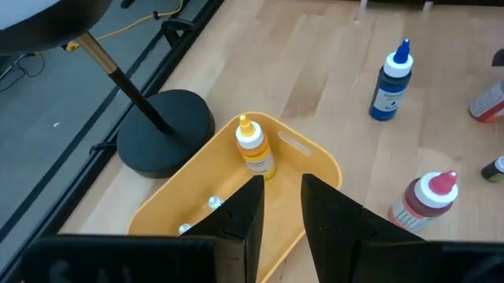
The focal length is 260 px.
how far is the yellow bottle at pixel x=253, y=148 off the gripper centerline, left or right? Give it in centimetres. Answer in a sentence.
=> With respect to the gripper tips, the lateral displacement of the yellow bottle at pixel x=253, y=148 is 1.1 cm to the left.
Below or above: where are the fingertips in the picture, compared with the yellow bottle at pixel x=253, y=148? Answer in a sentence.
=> In the picture, the fingertips are below the yellow bottle at pixel x=253, y=148.
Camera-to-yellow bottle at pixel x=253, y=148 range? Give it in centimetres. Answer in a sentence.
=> The camera depth at the yellow bottle at pixel x=253, y=148 is 27.0 cm.
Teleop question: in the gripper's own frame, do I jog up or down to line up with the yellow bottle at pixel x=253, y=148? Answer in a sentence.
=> In the tool frame, the vertical direction toward the yellow bottle at pixel x=253, y=148 is down.
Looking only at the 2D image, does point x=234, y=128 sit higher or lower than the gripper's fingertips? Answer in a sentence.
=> In the 2D image, point x=234, y=128 appears higher than the gripper's fingertips.
